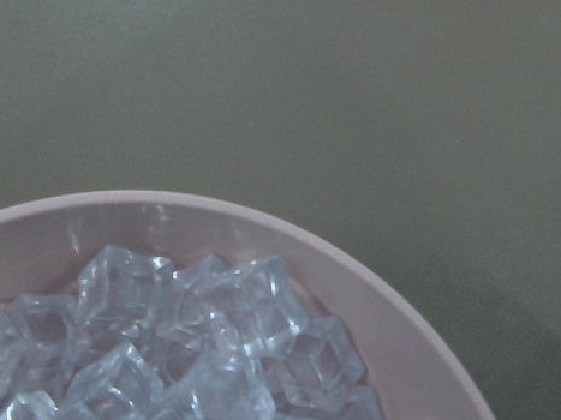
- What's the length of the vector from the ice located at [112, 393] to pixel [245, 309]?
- About 48 mm.
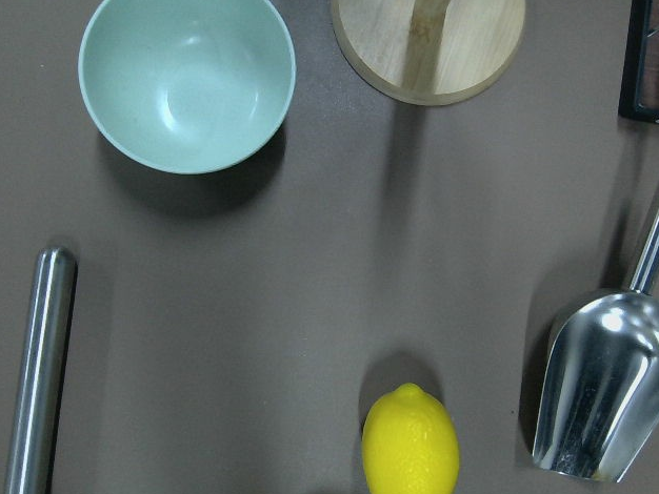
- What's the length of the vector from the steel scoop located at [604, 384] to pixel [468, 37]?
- About 273 mm.
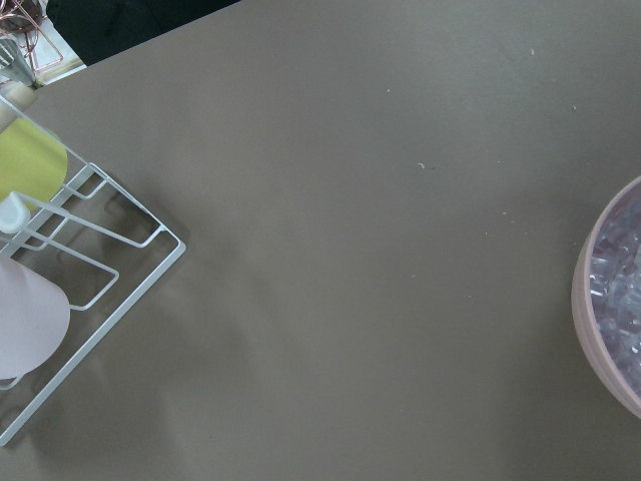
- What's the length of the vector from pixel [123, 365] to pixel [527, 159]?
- About 402 mm.
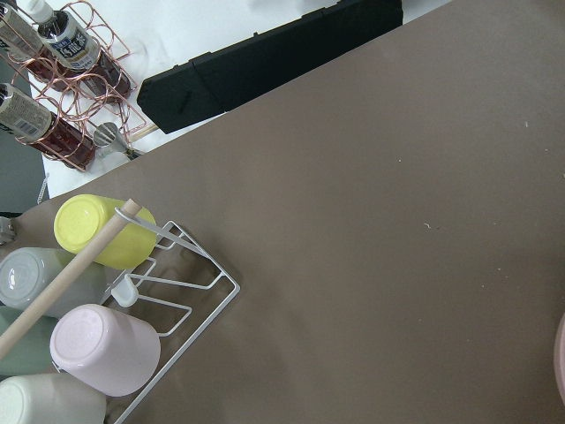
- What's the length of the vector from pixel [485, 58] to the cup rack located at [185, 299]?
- About 475 mm.
